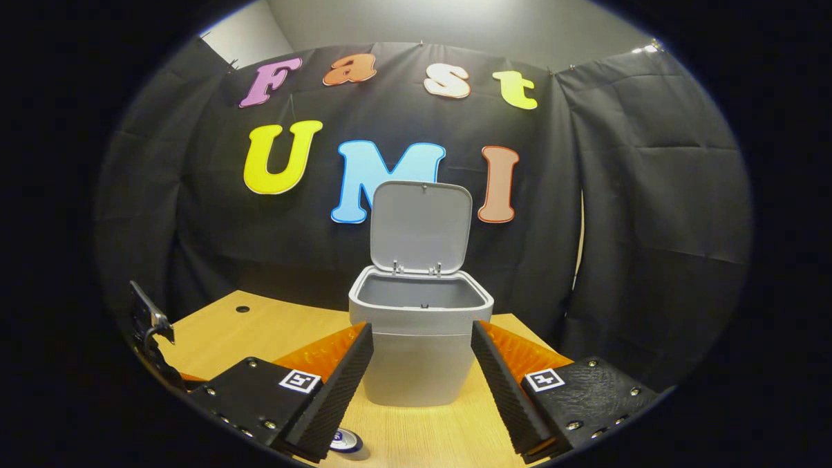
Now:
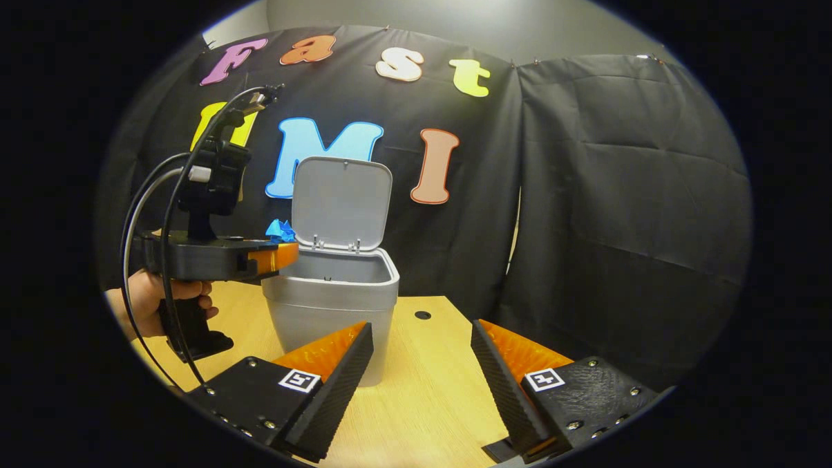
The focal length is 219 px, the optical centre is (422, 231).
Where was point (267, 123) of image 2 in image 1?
[324, 146]
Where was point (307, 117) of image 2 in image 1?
[365, 139]
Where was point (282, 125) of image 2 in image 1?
[341, 148]
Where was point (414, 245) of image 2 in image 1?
[482, 264]
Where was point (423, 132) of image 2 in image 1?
[484, 150]
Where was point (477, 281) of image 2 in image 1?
[545, 297]
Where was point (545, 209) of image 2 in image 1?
[608, 219]
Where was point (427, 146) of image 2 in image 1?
[489, 164]
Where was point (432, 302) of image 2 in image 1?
[502, 320]
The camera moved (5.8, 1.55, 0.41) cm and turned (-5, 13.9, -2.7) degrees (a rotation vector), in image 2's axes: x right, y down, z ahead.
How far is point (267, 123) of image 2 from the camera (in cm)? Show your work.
Match in image 1: (324, 146)
Lens distortion: too large to triangulate
Depth ≈ 50.1 cm
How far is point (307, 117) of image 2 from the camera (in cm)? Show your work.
Match in image 1: (365, 139)
Lens distortion: too large to triangulate
Depth ≈ 54.8 cm
